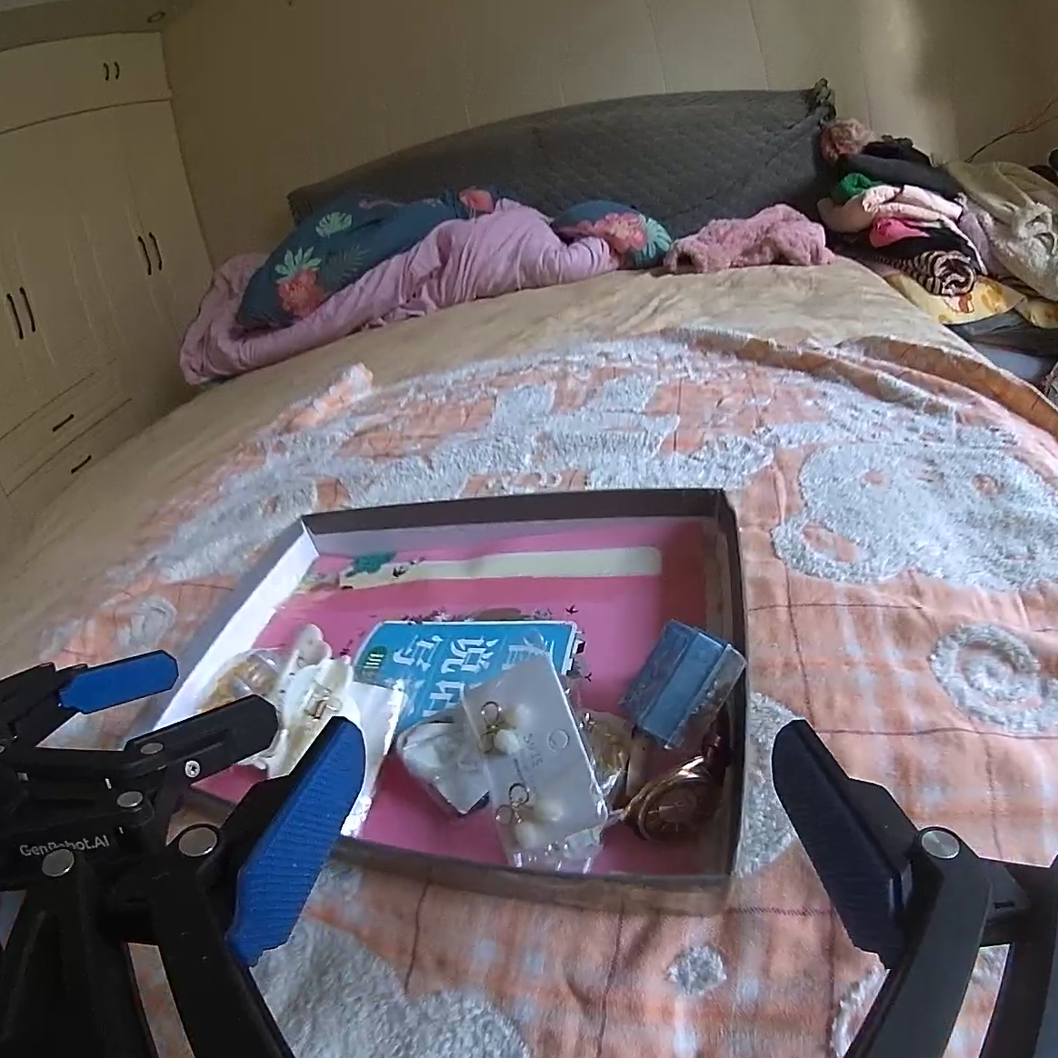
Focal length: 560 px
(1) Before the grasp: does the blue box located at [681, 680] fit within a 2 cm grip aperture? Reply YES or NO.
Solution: NO
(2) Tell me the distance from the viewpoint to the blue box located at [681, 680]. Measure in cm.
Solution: 19.5 cm
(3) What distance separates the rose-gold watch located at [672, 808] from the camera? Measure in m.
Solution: 0.184 m
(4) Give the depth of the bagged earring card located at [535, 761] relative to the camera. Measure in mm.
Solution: 181 mm
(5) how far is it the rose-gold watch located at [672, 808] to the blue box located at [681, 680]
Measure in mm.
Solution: 47 mm
